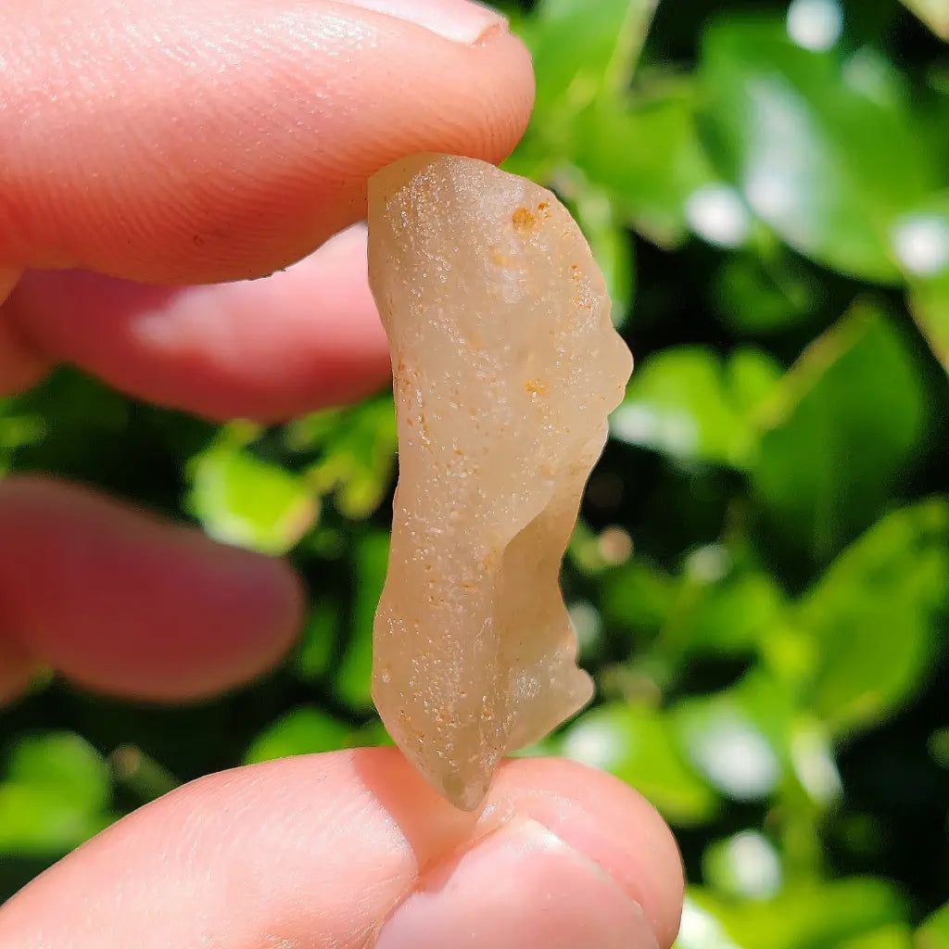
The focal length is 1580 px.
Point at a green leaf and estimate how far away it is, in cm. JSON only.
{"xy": [814, 143], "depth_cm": 20.4}
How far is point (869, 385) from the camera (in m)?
0.192
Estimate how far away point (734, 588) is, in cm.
19.6
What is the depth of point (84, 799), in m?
0.209
